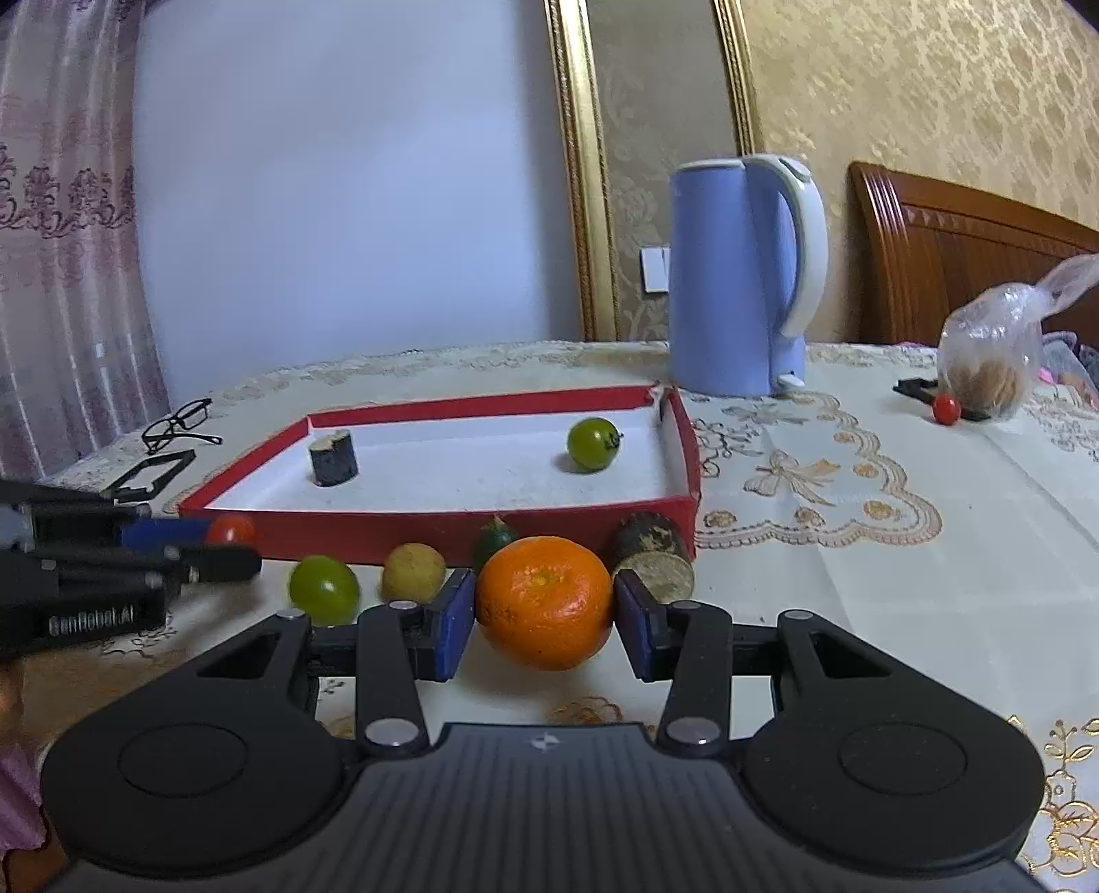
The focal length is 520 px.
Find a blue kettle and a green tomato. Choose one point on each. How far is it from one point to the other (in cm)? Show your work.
Blue kettle: at (749, 233), depth ~ 41.6 cm
Green tomato: at (593, 438), depth ~ 33.0 cm
Gap in the image plane ~ 25.1 cm
Depth gap = 41.6 - 33.0 = 8.6 cm
Distance = sqrt(gap in the image plane**2 + depth gap**2) = sqrt(25.1**2 + 8.6**2) = 26.5 cm
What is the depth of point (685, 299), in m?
0.478
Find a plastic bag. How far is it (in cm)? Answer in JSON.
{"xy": [970, 348], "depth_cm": 32.1}
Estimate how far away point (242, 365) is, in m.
1.189
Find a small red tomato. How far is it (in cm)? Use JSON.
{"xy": [948, 411], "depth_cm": 34.1}
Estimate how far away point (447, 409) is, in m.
0.423
